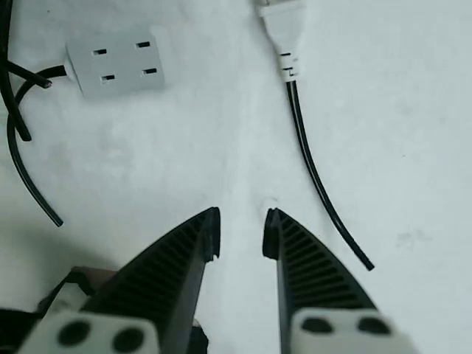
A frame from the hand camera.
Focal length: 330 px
[request] If the arm must stay on the far side of the white plug from the grey socket block near x=118, y=63, which side of the white plug should it be on, left or right?
[reply] right
[request] Switching this landscape shot to portrait by rotating it 90 degrees to the left, is the grey socket block near x=118, y=63 below or above the white plug?
[reply] below
